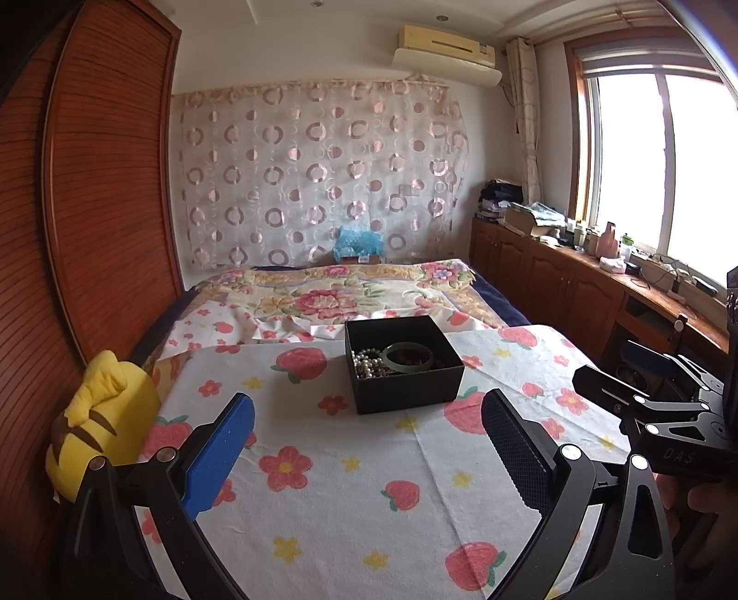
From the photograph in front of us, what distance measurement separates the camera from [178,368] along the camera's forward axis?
0.462 metres

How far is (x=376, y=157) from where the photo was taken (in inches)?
74.39

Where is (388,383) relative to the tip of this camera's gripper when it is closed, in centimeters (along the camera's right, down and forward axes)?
(2.2, 4.0, 16.9)

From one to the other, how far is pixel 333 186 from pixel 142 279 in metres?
1.509

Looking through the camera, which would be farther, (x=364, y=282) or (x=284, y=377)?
(x=364, y=282)

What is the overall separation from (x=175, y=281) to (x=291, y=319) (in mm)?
661

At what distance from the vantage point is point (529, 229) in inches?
61.90

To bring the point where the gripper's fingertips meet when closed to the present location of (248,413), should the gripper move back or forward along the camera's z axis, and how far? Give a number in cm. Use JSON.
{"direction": "back", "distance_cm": 2.5}

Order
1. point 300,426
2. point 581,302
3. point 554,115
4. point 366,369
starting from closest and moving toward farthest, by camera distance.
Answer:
1. point 300,426
2. point 366,369
3. point 581,302
4. point 554,115

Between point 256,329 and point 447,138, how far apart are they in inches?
77.73

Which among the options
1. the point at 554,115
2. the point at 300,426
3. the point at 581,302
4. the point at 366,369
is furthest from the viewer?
the point at 554,115

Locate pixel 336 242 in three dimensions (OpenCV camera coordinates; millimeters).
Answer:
(-245, -553, 2147)

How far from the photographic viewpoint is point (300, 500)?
21.7 centimetres

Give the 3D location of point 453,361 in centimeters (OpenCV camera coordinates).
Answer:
(10.5, 5.8, 33.6)

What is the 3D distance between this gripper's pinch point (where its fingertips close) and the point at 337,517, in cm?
16.5

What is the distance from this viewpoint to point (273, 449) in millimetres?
267

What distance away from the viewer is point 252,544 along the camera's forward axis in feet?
0.551

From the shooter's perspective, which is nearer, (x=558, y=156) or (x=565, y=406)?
(x=565, y=406)

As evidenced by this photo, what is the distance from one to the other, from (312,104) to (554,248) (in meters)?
1.885

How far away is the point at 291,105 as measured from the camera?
5.230 ft

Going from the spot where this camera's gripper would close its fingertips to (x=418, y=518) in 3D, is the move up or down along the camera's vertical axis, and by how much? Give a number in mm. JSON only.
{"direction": "down", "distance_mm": 147}

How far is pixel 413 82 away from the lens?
1.619m

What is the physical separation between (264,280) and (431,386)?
1.245m

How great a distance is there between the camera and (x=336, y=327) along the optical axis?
0.997 m

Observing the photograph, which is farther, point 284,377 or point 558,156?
point 558,156

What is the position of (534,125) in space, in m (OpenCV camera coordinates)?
(1.286, -1.461, 1.555)

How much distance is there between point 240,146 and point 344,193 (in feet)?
2.922
